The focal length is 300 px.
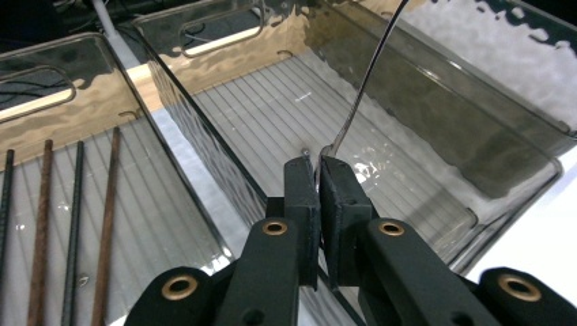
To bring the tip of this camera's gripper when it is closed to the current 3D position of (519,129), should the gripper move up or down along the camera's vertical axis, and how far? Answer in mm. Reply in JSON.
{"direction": "up", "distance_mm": 29}

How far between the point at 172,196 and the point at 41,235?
0.084 meters

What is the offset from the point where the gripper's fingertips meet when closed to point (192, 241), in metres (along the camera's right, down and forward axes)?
(-0.075, 0.046, 0.086)

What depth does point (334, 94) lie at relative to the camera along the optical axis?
0.967 feet

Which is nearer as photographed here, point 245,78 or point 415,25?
point 245,78

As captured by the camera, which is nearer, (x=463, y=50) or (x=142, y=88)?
(x=142, y=88)

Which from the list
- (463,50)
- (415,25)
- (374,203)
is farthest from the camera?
(415,25)

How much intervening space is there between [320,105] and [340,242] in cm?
22.1

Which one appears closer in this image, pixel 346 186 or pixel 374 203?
pixel 346 186

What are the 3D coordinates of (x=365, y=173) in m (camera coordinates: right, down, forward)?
(0.064, 0.008, 0.245)

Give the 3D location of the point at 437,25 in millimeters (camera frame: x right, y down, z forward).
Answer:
(181, -168, 356)

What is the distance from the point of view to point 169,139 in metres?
0.248

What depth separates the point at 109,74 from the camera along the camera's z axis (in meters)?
0.224

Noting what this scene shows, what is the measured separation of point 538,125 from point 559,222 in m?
0.105

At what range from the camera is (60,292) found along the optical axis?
176 millimetres

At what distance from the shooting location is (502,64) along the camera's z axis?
1.042ft

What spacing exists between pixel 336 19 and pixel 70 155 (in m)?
0.251

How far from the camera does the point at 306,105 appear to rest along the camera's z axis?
0.930ft

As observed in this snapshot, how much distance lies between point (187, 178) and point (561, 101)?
0.360m

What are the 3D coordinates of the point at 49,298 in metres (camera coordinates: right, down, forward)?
(-0.142, 0.080, 0.174)

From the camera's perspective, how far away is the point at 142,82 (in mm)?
278

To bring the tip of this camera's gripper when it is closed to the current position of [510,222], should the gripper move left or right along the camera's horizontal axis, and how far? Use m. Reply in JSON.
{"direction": "right", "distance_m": 0.100}

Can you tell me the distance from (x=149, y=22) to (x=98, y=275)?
18.1cm

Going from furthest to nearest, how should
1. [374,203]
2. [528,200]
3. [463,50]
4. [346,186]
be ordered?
[463,50], [374,203], [528,200], [346,186]

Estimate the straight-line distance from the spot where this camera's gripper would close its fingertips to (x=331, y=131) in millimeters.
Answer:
160

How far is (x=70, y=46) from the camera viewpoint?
0.650 feet

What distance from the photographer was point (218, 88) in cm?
28.8
